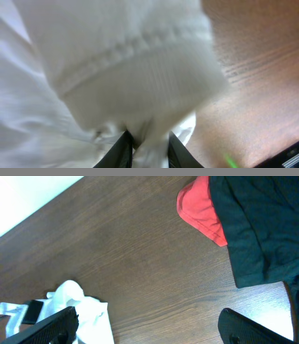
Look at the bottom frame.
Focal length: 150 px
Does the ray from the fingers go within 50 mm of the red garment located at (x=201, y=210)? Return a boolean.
false
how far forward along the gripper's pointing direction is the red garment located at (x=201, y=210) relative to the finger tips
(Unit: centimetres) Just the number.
27.1
